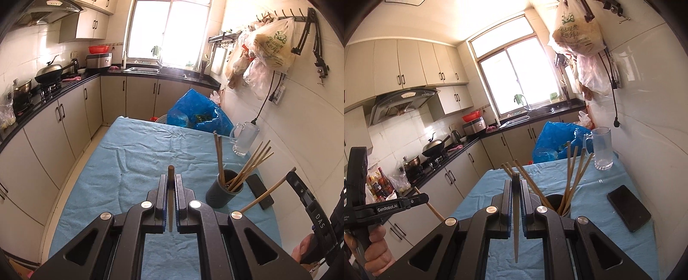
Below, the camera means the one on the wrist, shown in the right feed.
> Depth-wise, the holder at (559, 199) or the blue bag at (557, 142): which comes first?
The holder
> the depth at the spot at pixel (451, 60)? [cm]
166.7 cm
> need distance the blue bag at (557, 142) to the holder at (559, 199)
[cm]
62.4 cm
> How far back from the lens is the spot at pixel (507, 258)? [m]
0.253 m
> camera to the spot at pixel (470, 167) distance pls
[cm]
153.3 cm
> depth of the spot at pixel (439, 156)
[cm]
136.4 cm
